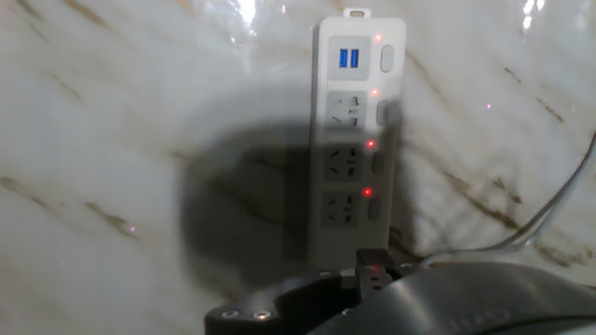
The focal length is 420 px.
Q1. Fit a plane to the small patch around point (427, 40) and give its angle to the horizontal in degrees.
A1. 0

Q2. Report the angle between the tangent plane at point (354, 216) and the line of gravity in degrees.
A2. 89

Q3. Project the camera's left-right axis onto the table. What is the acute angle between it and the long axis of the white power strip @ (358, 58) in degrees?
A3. 88

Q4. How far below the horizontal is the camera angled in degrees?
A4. 76

